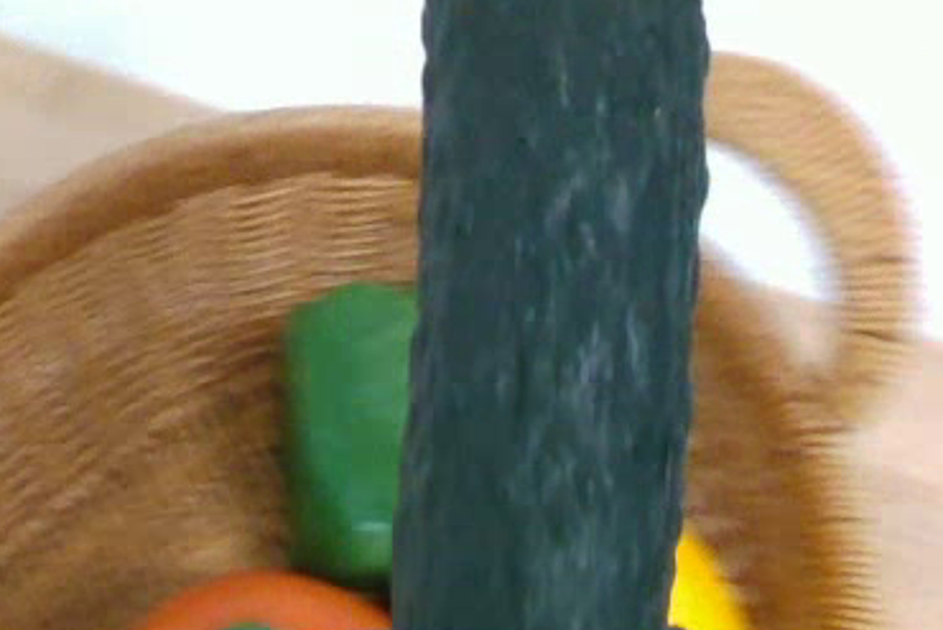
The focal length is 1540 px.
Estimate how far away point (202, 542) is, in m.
0.449
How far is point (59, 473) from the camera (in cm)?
44.5
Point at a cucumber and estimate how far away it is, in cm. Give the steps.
Pixel: (539, 519)
Opposite edges: (408, 433), (683, 444)
Size in pixels = √((683 − 408)² + (444 − 433)²) = 275 px
True size ≈ 3.0 cm
Depth = focal length × true size ÷ size in pixels = 1540 × 3.0 ÷ 275 = 16.8 cm
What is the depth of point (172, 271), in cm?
43.0
